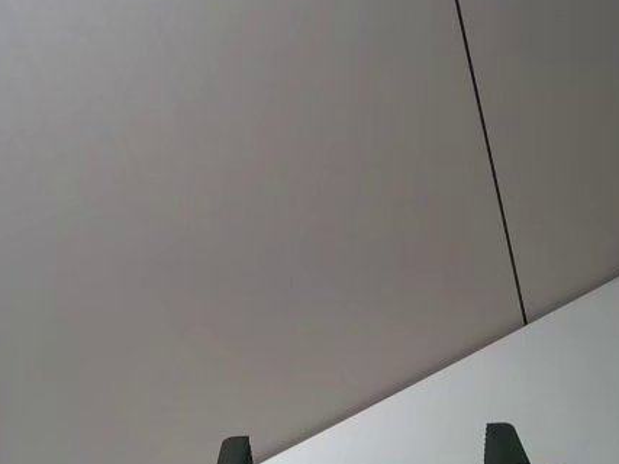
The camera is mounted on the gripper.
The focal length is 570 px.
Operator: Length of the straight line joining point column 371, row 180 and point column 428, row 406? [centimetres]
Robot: 23.6 centimetres
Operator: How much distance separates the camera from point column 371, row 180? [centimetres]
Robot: 57.0 centimetres
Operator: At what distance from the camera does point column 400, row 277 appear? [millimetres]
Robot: 596 millimetres
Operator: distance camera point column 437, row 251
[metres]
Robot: 0.608 metres
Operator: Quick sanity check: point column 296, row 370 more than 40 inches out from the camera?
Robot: no
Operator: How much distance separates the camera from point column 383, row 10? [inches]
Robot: 21.8 inches
